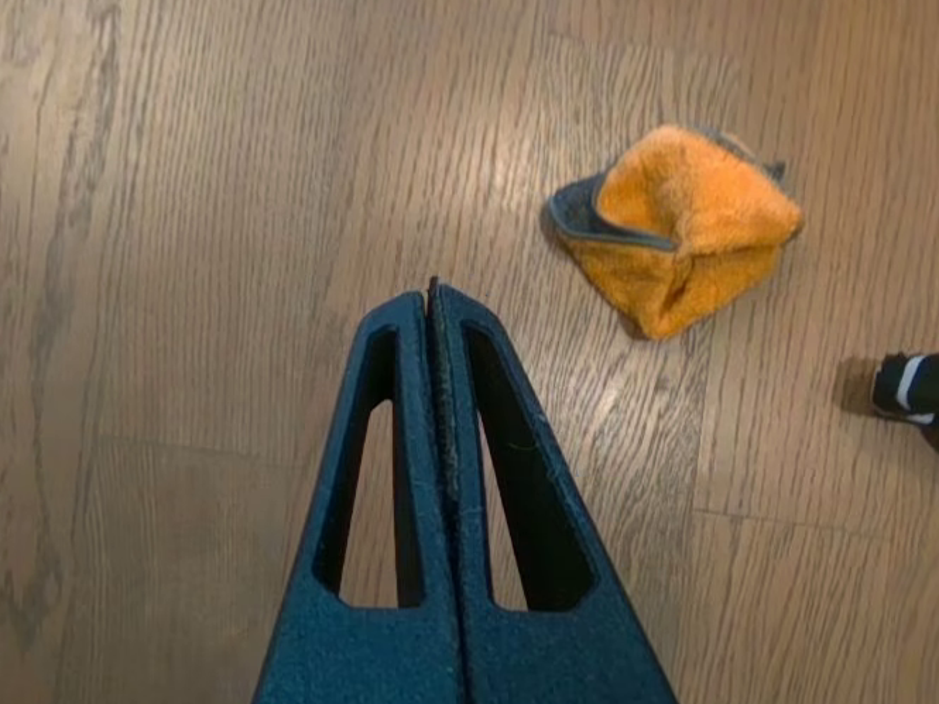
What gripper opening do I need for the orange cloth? 11.6 cm.
